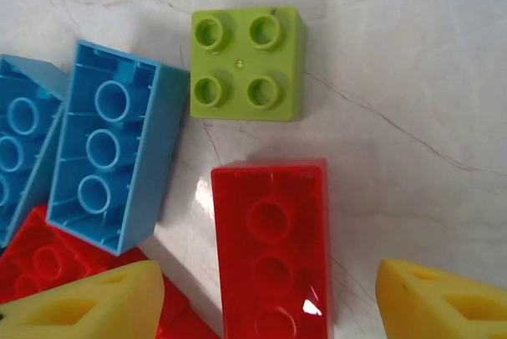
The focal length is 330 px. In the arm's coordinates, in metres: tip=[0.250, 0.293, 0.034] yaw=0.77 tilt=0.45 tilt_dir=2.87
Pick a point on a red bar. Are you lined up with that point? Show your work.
Red bar: at (271, 244)
Spot straight below the gripper: (272, 270)
Gap right in the picture: about 0.000 m
Gap up in the picture: about 0.008 m
Picture right, in the arm's axes = (cos(yaw), sin(yaw)) = (cos(0.77), sin(0.77)) = (0.718, 0.696)
Picture up, in the arm's axes = (-sin(yaw), cos(yaw)) = (-0.696, 0.718)
Move = gap right * picture right + gap up * picture up = 0.000 * (0.718, 0.696) + 0.008 * (-0.696, 0.718) = (-0.006, 0.006) m
Goal = tip + move = (0.250, 0.293) + (-0.006, 0.006) = (0.244, 0.299) m
Length of the move = sqrt((-0.006)^2 + 0.006^2) = 0.008 m
Lined up (within 0.02 m)? 0.008 < 0.02, so yes
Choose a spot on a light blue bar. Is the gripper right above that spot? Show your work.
Light blue bar: at (113, 144)
Spot straight below the gripper: (272, 270)
Gap right in the picture: about -0.054 m
Gap up in the picture: about 0.037 m
Picture right, in the arm's axes = (cos(yaw), sin(yaw)) = (cos(0.77), sin(0.77)) = (0.718, 0.696)
Picture up, in the arm's axes = (-sin(yaw), cos(yaw)) = (-0.696, 0.718)
Move = gap right * picture right + gap up * picture up = -0.054 * (0.718, 0.696) + 0.037 * (-0.696, 0.718) = (-0.065, -0.011) m
Goal = tip + move = (0.250, 0.293) + (-0.065, -0.011) = (0.185, 0.282) m
Length of the move = sqrt((-0.065)^2 + (-0.011)^2) = 0.066 m
Lined up (within 0.02 m)? 0.066 >= 0.02, so no
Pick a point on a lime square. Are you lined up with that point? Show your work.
Lime square: at (246, 63)
Spot straight below the gripper: (272, 270)
Gap right in the picture: about -0.007 m
Gap up in the picture: about 0.061 m
Picture right, in the arm's axes = (cos(yaw), sin(yaw)) = (cos(0.77), sin(0.77)) = (0.718, 0.696)
Picture up, in the arm's axes = (-sin(yaw), cos(yaw)) = (-0.696, 0.718)
Move = gap right * picture right + gap up * picture up = -0.007 * (0.718, 0.696) + 0.061 * (-0.696, 0.718) = (-0.047, 0.039) m
Goal = tip + move = (0.250, 0.293) + (-0.047, 0.039) = (0.203, 0.332) m
Length of the move = sqrt((-0.047)^2 + 0.039^2) = 0.061 m
Lined up (within 0.02 m)? 0.061 >= 0.02, so no
